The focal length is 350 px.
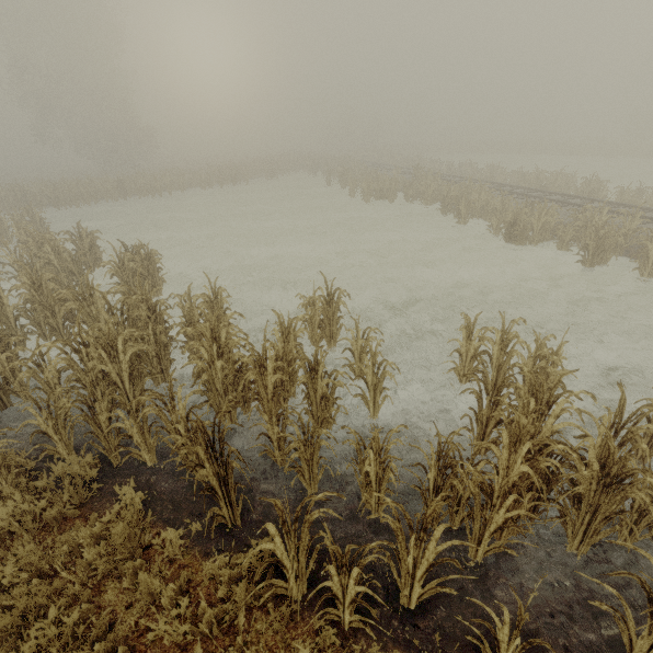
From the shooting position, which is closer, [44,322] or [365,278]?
[44,322]

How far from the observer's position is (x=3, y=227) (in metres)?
17.4

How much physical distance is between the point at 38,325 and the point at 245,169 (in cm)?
2860

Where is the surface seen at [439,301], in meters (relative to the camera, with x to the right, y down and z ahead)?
(3.39, -0.74, 10.36)

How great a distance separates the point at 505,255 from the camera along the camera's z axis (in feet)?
45.5

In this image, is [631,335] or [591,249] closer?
[631,335]

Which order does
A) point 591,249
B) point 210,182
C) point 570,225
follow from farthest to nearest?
point 210,182, point 570,225, point 591,249

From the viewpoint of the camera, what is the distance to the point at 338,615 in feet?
11.1

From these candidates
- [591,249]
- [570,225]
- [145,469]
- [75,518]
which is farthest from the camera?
[570,225]

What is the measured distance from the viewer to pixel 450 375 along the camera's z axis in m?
7.17

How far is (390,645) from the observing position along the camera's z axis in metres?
3.38

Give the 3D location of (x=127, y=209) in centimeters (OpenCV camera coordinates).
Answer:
(-1400, -826, 2505)

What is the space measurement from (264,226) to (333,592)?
60.7 ft

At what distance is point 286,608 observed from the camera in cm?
369

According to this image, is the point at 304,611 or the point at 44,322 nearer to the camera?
the point at 304,611

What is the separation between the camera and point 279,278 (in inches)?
497

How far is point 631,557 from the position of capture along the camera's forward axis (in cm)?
396

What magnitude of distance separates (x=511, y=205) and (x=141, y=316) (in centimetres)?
1611

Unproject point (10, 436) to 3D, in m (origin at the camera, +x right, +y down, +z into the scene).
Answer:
(-5.44, 1.89, 6.17)

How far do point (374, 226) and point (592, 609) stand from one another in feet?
57.1
